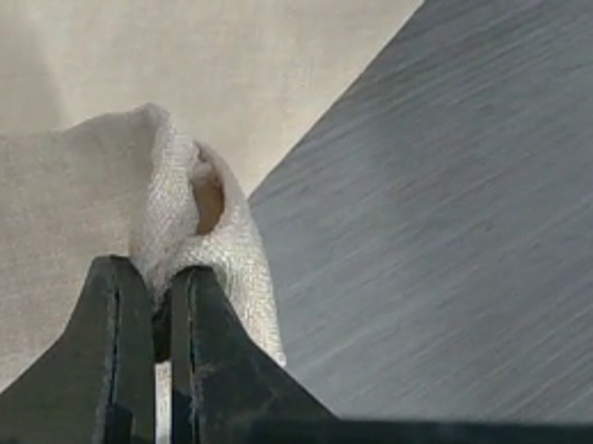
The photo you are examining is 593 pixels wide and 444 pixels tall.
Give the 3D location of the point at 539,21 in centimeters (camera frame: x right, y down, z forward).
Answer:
(8.6, -7.2, 33.0)

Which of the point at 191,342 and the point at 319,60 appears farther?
the point at 319,60

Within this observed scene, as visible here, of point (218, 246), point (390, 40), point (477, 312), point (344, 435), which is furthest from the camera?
point (477, 312)

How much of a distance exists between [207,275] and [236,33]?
13.9 cm

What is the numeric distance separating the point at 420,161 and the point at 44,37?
0.14 m

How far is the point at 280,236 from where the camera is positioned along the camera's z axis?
288 mm

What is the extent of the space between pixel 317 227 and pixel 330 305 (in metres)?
0.03

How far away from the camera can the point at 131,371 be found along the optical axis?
0.307ft

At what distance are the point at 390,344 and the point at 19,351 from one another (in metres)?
0.19

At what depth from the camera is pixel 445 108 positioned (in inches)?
12.36

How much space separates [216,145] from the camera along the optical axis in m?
0.26

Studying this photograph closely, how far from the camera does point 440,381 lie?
13.62 inches

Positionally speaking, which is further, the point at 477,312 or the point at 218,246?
the point at 477,312

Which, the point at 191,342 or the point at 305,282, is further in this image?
the point at 305,282

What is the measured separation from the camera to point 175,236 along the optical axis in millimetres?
143

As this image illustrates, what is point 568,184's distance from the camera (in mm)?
360

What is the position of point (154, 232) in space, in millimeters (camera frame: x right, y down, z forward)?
(-23, 2, 141)

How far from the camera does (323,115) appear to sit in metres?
0.28

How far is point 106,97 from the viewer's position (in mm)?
238

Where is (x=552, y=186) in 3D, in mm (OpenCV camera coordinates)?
(96, -14, 355)

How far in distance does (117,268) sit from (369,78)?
0.17 m

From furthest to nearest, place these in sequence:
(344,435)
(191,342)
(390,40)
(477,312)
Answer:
(477,312), (390,40), (191,342), (344,435)

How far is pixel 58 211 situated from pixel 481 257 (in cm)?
20.9
